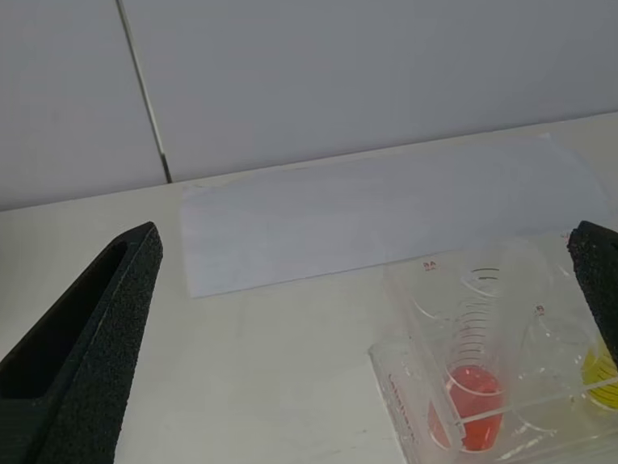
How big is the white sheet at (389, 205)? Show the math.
True span: about 30.9 cm
Opposite edges: (184, 243), (588, 169)
Apparent span = sqrt((588 - 184)^2 + (243 - 169)^2) = 411 px
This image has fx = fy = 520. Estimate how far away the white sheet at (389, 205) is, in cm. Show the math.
Distance = focal length * true span / apparent span = 520 * 30.9 / 411 = 39.1 cm
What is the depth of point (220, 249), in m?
0.345
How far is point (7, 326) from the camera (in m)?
0.309
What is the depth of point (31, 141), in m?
0.343
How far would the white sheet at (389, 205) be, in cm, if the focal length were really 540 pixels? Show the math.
Distance = focal length * true span / apparent span = 540 * 30.9 / 411 = 40.6 cm
